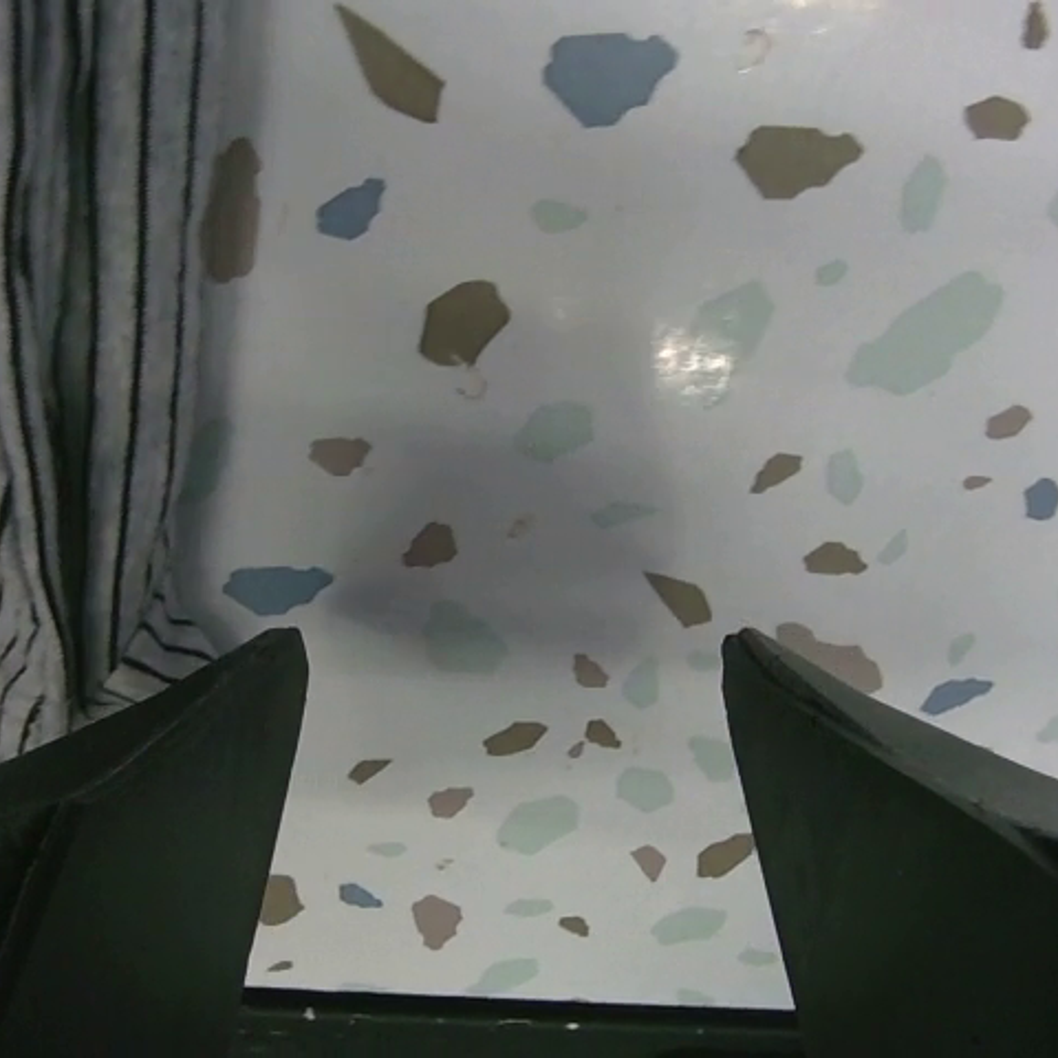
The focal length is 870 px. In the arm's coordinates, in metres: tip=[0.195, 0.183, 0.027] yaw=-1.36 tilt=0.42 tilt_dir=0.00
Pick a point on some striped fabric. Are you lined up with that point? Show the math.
Striped fabric: at (3, 153)
Where the gripper would land: (501, 588)
Error right in the picture: about -0.064 m
Error up in the picture: about 0.079 m
Picture right, in the arm's axes = (cos(yaw), sin(yaw)) = (cos(-1.36), sin(-1.36)) = (0.209, -0.978)
Picture up, in the arm's axes = (-sin(yaw), cos(yaw)) = (0.978, 0.209)
Move = error right * picture right + error up * picture up = -0.064 * (0.209, -0.978) + 0.079 * (0.978, 0.209) = (0.064, 0.079) m
Goal = tip + move = (0.195, 0.183) + (0.064, 0.079) = (0.259, 0.262) m
Distance to move = sqrt(0.064^2 + 0.079^2) = 0.102 m
Lined up (within 0.02 m)? 0.102 >= 0.02, so no
